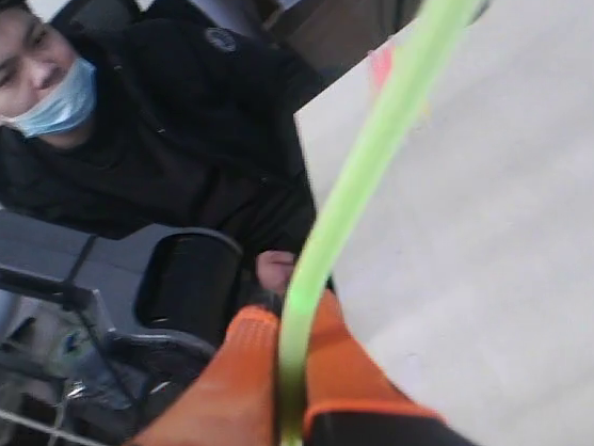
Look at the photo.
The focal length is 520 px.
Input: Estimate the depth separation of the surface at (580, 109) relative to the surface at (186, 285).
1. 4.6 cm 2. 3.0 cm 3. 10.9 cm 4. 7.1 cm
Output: 3
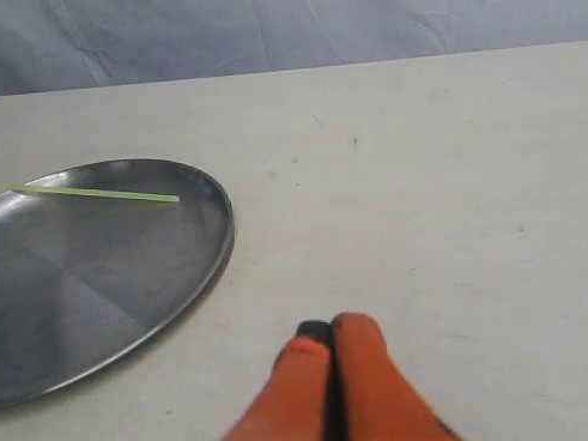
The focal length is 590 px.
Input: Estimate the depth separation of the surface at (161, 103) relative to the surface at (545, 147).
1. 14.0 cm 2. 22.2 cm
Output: 2
